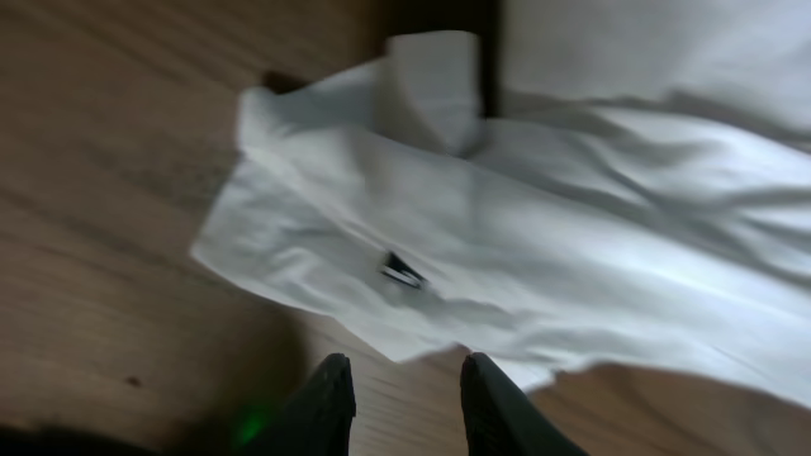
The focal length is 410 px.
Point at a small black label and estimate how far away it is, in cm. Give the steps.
Position in the image: (395, 270)
Edge pixels: (384, 261), (425, 282)
Span in the image = √((425 - 384)² + (282 - 261)²) = 46 px
Actual span ≈ 1.9 cm
Distance from the camera = focal length · actual span / span in the image = 410 · 1.9 / 46 = 16.9 cm
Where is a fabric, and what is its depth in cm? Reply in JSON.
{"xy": [603, 242], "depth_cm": 16.3}
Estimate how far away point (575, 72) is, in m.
0.150
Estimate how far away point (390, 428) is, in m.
0.217
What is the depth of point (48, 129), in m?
0.149
